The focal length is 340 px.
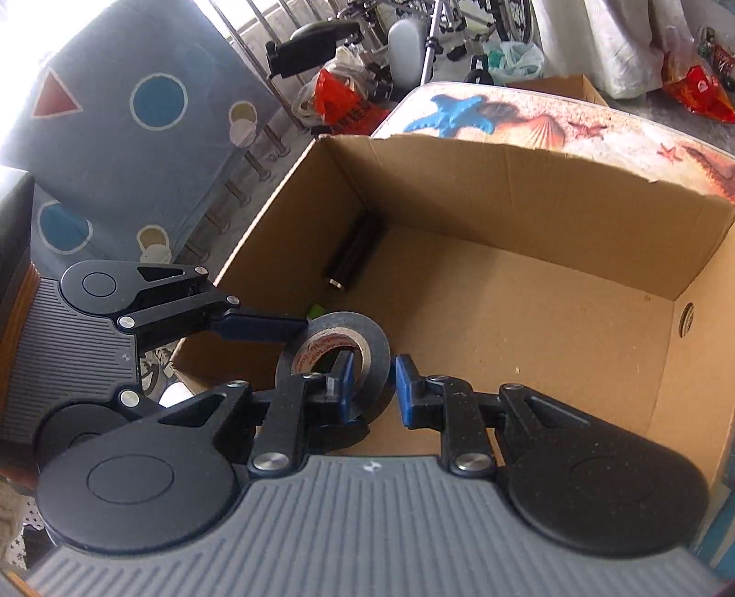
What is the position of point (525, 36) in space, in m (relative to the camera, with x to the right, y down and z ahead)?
(0.591, -0.949, 0.985)

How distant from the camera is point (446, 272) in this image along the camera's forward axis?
30.5cm

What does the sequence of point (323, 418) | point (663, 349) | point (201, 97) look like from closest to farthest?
1. point (323, 418)
2. point (663, 349)
3. point (201, 97)

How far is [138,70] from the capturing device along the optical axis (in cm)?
82.8

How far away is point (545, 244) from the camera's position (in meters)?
0.248

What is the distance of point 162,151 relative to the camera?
1.030 m

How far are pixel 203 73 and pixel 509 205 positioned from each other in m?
1.323

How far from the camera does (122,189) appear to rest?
0.951 meters

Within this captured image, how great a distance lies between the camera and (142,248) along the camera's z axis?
1.082 meters

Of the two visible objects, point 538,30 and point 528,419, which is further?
point 538,30

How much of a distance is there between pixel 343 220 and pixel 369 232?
3.2 cm

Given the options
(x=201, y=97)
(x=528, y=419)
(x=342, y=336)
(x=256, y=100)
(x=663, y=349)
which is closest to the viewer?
(x=528, y=419)

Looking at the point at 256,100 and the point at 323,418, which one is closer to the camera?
the point at 323,418

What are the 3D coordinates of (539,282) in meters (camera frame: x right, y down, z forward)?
(0.140, 0.001, 0.265)

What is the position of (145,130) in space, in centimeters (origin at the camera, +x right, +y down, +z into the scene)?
(-81.2, -54.0, 94.7)

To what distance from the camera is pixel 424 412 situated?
0.092 metres

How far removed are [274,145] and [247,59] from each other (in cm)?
43.7

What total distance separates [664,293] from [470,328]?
6.79 inches

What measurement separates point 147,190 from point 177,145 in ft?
0.660

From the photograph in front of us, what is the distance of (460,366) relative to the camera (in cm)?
26.0

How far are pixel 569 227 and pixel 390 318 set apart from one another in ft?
0.557

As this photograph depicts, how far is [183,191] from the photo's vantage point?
45.43 inches
